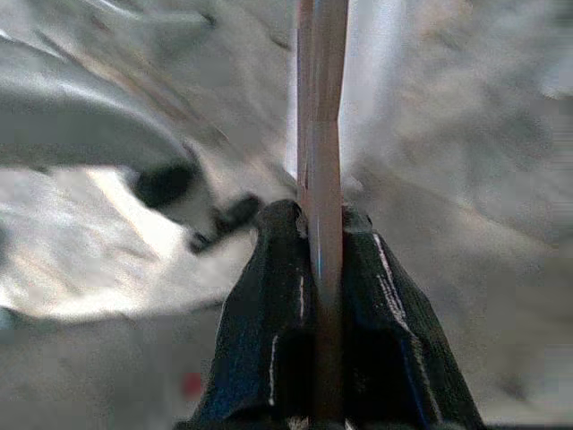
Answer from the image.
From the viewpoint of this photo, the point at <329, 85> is 0.07 metres away.
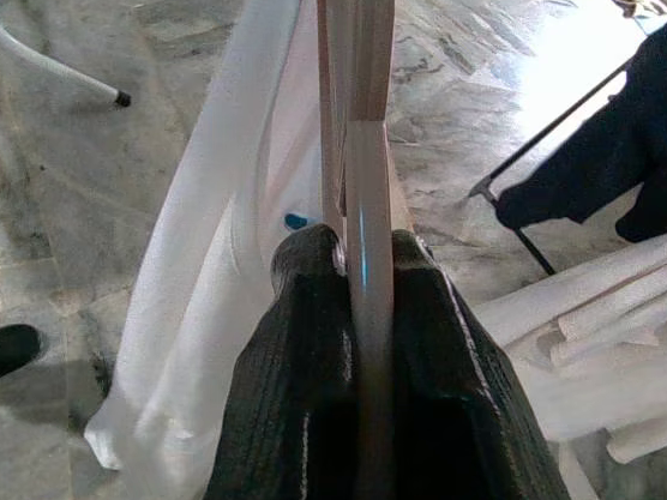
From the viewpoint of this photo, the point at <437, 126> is 1.31 metres away.
